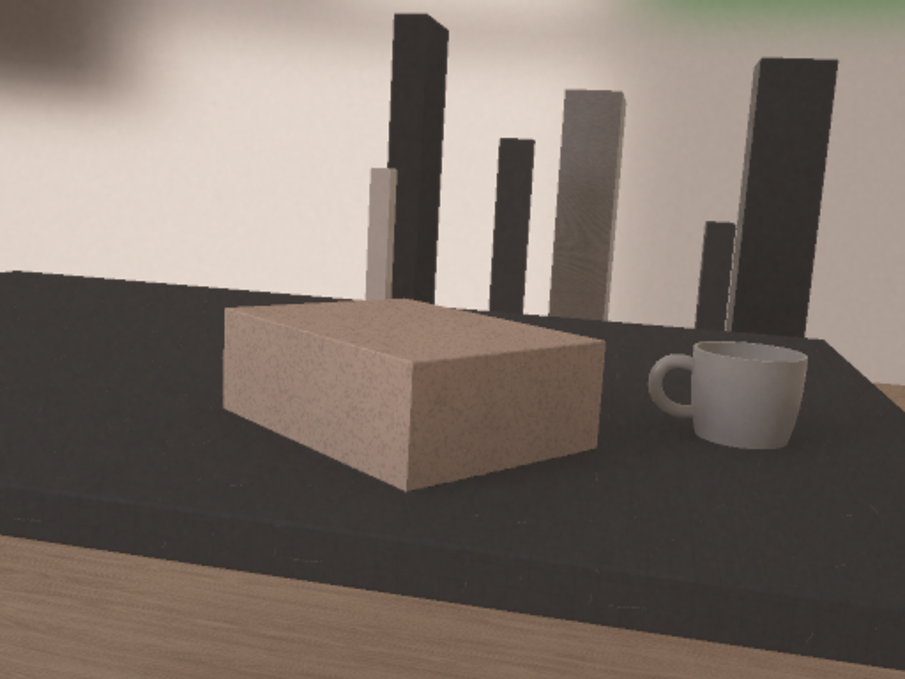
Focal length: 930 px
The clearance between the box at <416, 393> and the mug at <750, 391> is 6.8 cm.
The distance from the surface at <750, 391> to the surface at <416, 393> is 25.0 cm.
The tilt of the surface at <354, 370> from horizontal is 90 deg.
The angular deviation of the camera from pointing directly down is 80 deg.
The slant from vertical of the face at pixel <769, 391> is 3 deg.
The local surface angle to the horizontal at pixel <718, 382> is 88 deg.
